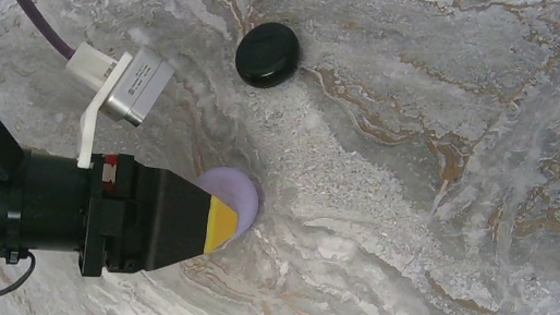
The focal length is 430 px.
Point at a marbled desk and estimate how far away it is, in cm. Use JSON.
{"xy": [437, 177], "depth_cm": 25.7}
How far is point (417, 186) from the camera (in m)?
0.261
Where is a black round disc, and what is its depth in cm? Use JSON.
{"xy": [268, 53], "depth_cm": 30.8}
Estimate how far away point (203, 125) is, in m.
0.344
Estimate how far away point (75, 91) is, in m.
0.426
